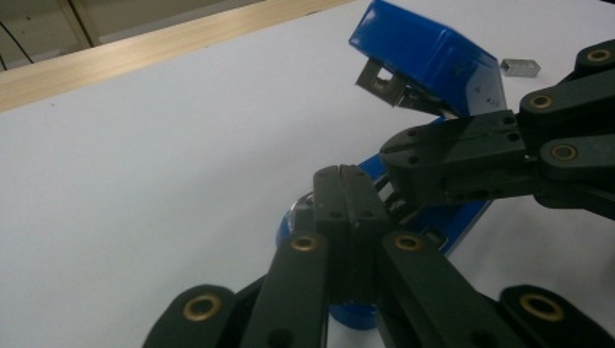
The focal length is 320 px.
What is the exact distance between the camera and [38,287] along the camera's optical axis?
4.72 inches

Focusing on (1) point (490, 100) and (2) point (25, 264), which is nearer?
(1) point (490, 100)

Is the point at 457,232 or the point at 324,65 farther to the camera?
the point at 324,65

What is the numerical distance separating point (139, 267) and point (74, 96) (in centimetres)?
13.8

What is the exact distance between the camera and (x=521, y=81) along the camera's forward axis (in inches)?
9.19

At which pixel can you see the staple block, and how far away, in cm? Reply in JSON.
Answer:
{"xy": [521, 67], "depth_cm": 23.4}

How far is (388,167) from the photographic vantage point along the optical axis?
10.2cm

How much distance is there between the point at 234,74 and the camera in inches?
8.77

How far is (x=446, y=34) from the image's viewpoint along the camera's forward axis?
79mm

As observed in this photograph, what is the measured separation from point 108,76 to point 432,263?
285 mm

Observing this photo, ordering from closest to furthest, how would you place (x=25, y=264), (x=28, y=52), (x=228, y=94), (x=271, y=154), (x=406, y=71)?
(x=406, y=71) → (x=25, y=264) → (x=271, y=154) → (x=228, y=94) → (x=28, y=52)

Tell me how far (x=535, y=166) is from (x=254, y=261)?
0.339 feet

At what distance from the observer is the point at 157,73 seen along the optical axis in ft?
0.721

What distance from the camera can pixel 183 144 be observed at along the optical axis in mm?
175

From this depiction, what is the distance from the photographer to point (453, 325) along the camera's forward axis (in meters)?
0.048

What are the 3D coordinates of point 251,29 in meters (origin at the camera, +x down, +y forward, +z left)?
(-0.147, 0.319, 0.057)

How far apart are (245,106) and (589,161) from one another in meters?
0.169

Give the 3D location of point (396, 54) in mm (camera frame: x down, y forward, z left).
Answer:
(-32, 83, -23)
